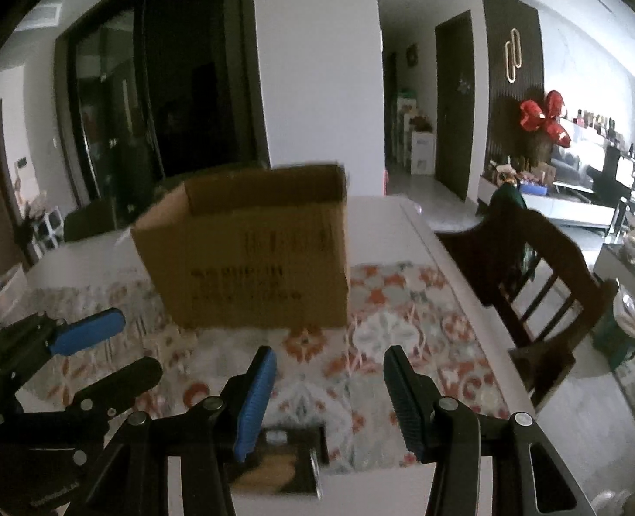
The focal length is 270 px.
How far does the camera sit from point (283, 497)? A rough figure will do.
147 mm from the camera.
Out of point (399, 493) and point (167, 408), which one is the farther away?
Looks like point (167, 408).
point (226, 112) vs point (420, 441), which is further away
Point (226, 112) is further away.
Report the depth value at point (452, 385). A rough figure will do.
It's 218 mm away.
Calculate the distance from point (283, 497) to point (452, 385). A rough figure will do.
187 mm or so.
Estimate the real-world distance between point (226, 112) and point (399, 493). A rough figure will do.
approx 1683 mm
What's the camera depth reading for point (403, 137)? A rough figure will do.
It's about 3302 mm away.
